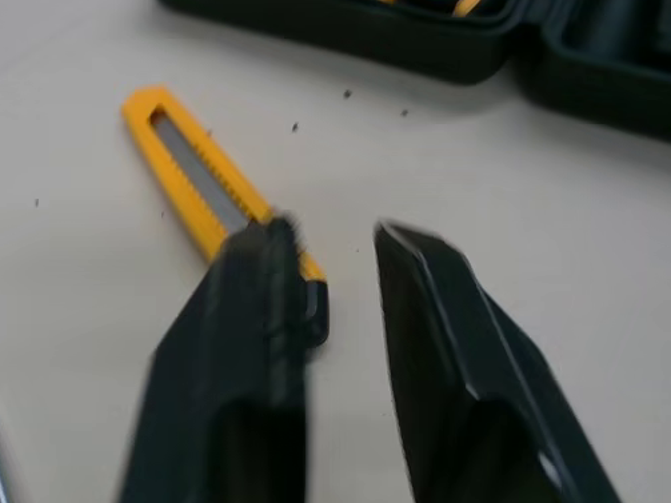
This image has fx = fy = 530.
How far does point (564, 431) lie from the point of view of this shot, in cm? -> 6.0 cm
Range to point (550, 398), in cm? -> 6.1 cm
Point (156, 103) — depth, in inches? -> 10.0 in
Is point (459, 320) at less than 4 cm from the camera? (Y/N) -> N
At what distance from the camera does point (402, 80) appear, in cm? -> 25.0 cm
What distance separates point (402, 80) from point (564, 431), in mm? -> 215 mm
